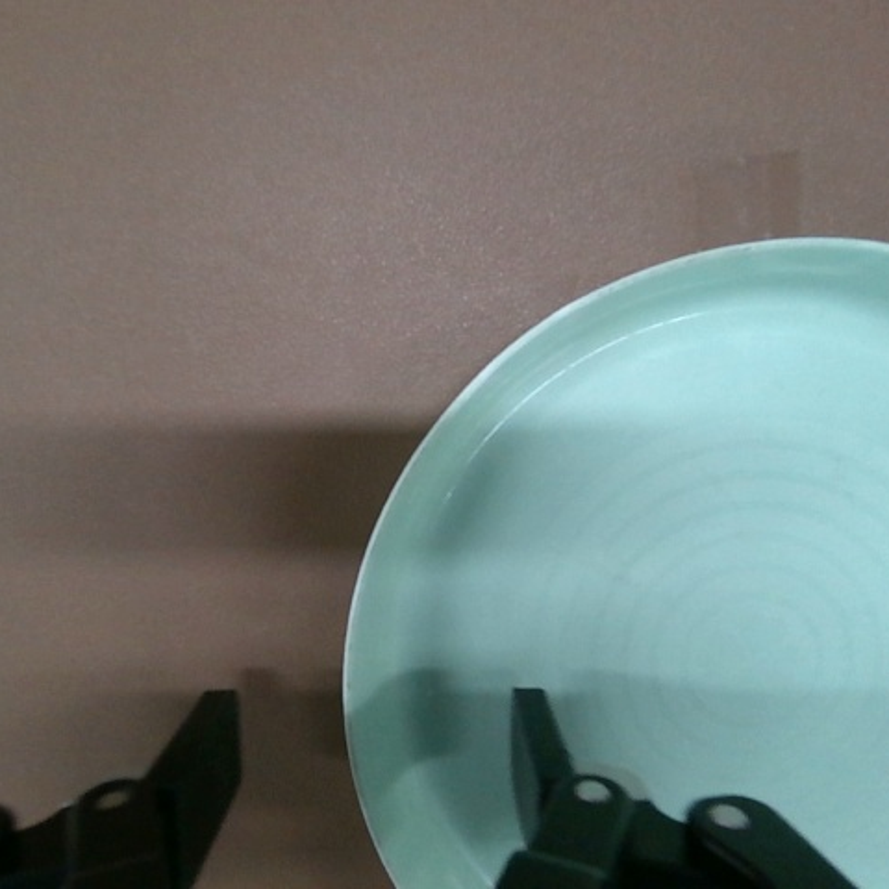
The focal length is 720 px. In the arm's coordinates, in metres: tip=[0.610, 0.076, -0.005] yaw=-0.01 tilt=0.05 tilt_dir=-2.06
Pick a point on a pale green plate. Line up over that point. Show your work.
Pale green plate: at (704, 513)
Going straight down, the gripper lands at: (372, 723)
Gap right in the picture ≈ 0.075 m
Gap up in the picture ≈ 0.048 m
Picture right, in the arm's axes = (cos(yaw), sin(yaw)) = (cos(-0.01), sin(-0.01)) = (1.000, -0.010)
Picture up, in the arm's axes = (-sin(yaw), cos(yaw)) = (0.010, 1.000)
Move = gap right × picture right + gap up × picture up = 0.075 × (1.000, -0.010) + 0.048 × (0.010, 1.000) = (0.075, 0.047) m
Goal = tip + move = (0.610, 0.076) + (0.075, 0.047) = (0.685, 0.123) m
Length of the move = √(0.075² + 0.047²) = 0.089 m
Lined up to begin with (within 0.02 m)? 0.089 ≥ 0.02, so no
